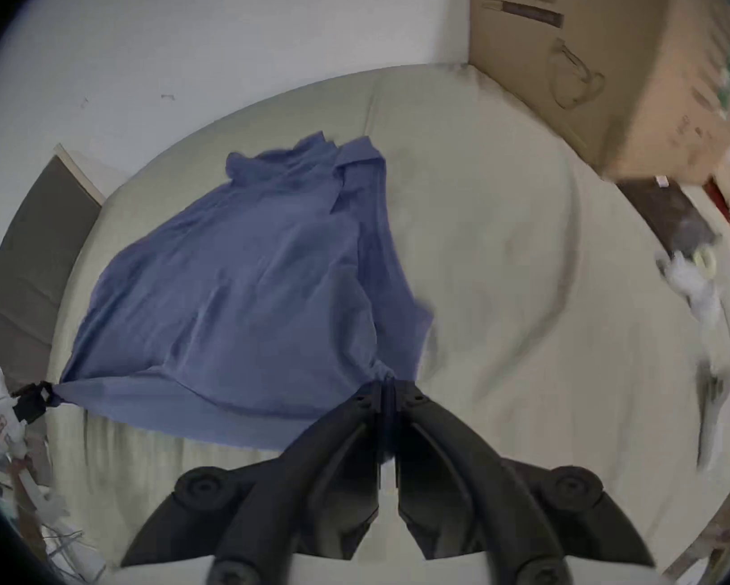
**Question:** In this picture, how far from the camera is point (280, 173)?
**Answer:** approximately 32.8 cm

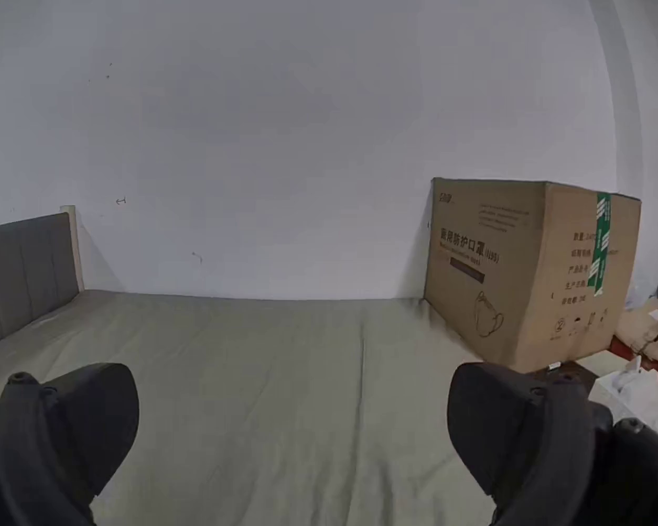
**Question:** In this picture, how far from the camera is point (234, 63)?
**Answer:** approximately 88.7 cm

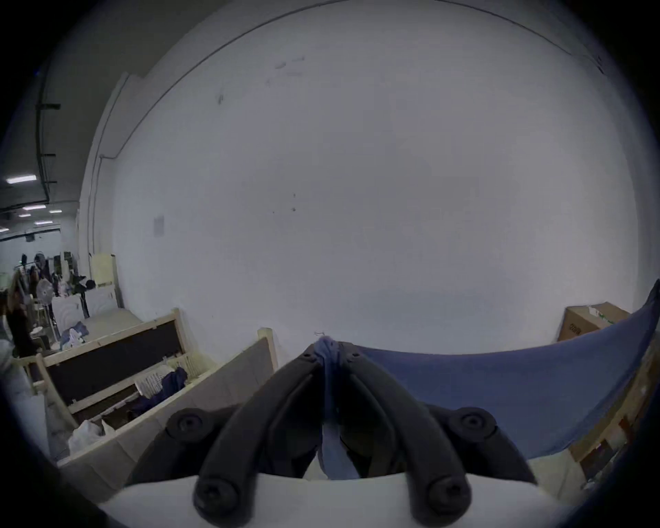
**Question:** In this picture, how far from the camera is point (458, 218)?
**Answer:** approximately 59.4 cm

